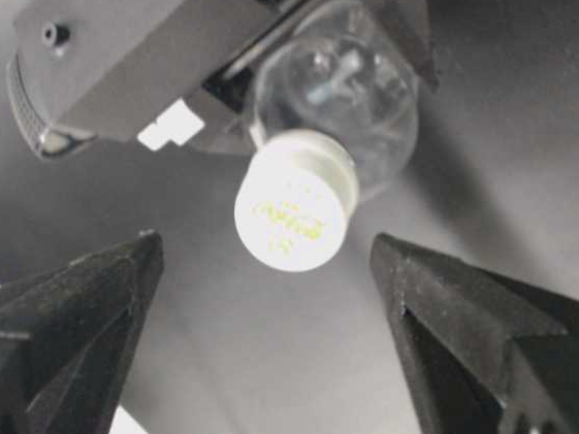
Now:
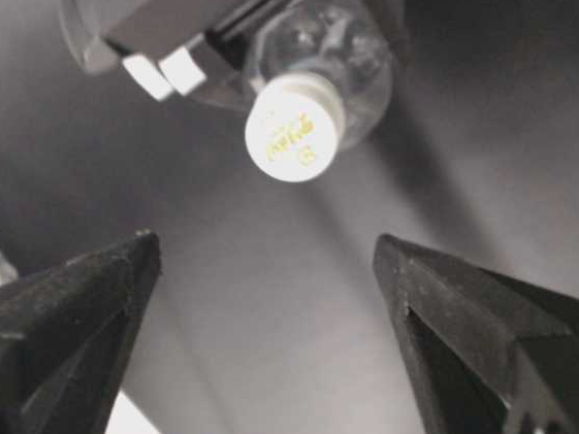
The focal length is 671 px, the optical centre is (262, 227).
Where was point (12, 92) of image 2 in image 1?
[14, 137]
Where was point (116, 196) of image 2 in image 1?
[131, 238]
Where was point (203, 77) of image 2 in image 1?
[202, 125]
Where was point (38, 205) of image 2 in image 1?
[52, 251]
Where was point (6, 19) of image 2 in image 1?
[0, 61]
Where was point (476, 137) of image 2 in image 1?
[522, 155]
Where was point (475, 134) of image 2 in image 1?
[520, 152]
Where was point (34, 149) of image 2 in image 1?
[42, 195]
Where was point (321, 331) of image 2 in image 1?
[362, 369]
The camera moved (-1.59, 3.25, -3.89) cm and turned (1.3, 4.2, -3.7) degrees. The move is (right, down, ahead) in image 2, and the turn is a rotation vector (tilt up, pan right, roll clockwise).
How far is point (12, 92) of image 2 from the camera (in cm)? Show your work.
In image 1: (14, 137)
Lens distortion: small
Without the rotation = (14, 137) rotated by (-1.3, -4.2, 3.7) degrees = (-37, 132)
Shift in x = -37 − 12 = -49 px
Pixels from centre = -37 − 262 = -299 px
Depth = (focal length × move right − pixels from centre × move ahead) / shift = (671 × (-1.59) − (-299) × (-3.89)) / (-49) = (-1066.89 − 1163.11) / (-49) = -2230 / (-49) = 45.5 cm
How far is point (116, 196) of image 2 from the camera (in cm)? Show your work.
In image 1: (131, 238)
Lens distortion: small
Without the rotation = (131, 238) rotated by (-1.3, -4.2, 3.7) degrees = (78, 243)
Shift in y = 243 − 196 = 47 px
Pixels from centre = 243 − 227 = 16 px
Depth = (focal length × move down − pixels from centre × move ahead) / shift = (671 × 3.25 − 16 × (-3.89)) / 47 = (2180.75 − (-62.24)) / 47 = 2242.99 / 47 = 47.7 cm
